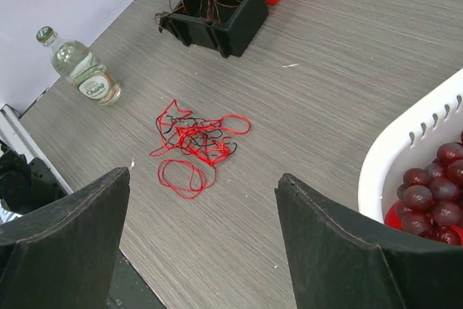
Does the right side of the frame lie nearer to the white basket at (407, 144) than the left side does?
Options: yes | no
-> yes
Splitting the photo into two halves along a vertical line through the gripper, is the small bottle at (74, 61) missing from the right or left part?
Options: left | right
-> right
